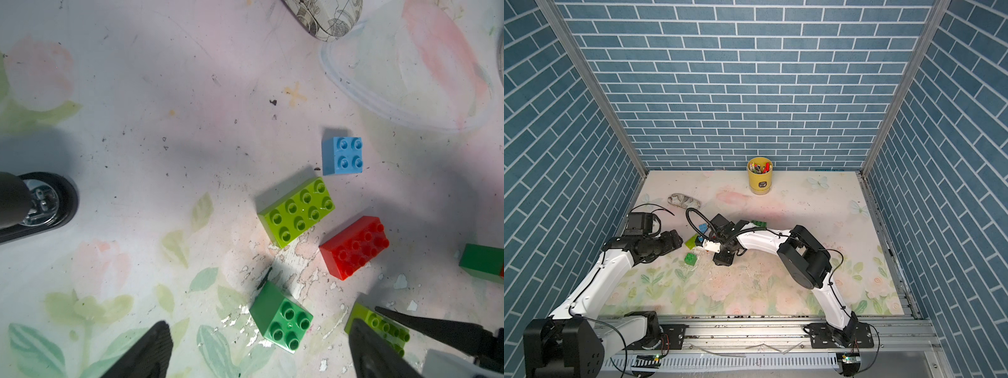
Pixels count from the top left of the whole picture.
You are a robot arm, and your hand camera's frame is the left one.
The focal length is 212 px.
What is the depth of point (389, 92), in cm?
23.7
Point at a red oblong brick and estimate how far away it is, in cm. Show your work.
Location: (354, 247)
Opposite edges: (327, 267), (383, 227)
Size in pixels = sqrt((383 - 327)^2 + (267 - 227)^2) = 69 px
Real size ≈ 6.8 cm
Distance = focal length * real size / size in pixels = 212 * 6.8 / 69 = 20.9 cm
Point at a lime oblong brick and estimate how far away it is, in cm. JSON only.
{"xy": [297, 211], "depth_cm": 18.5}
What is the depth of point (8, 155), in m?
0.142
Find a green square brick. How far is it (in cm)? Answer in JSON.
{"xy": [282, 317], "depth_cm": 16.2}
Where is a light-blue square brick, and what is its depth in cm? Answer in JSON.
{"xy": [342, 156], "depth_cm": 19.8}
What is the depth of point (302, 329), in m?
0.163
